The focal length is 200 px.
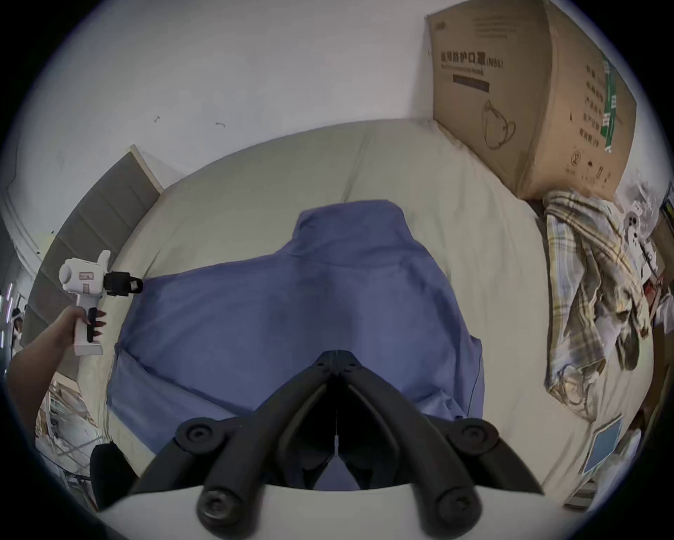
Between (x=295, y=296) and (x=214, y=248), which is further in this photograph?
(x=214, y=248)

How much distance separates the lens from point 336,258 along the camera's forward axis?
26.7 centimetres

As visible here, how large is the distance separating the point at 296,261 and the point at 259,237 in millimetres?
109

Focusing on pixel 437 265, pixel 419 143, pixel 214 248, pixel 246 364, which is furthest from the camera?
pixel 419 143

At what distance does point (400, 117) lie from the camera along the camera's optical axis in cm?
65.9

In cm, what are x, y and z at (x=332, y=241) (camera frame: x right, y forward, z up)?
(-0.6, 28.8, 4.2)

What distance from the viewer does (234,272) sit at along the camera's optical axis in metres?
0.29

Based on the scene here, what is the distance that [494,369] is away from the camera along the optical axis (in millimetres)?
157

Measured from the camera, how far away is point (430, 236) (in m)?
0.27

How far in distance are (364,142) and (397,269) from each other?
0.47 meters

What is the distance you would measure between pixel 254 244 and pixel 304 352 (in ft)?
0.71

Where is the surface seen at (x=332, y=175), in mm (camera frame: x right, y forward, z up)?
(-9, 417, 212)

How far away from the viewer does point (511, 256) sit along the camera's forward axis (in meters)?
0.23

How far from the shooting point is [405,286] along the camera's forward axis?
22.7 cm

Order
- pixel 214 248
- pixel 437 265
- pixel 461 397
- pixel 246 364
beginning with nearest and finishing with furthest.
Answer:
pixel 461 397 → pixel 246 364 → pixel 437 265 → pixel 214 248

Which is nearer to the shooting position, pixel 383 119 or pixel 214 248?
pixel 214 248

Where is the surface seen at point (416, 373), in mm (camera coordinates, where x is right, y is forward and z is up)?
(80, 172, -103)

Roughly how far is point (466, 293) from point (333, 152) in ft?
1.62

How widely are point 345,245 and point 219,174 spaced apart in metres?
0.67

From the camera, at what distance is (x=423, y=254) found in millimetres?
244

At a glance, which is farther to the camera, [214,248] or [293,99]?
[293,99]

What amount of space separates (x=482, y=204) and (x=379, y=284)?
0.27m

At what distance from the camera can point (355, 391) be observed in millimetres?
70
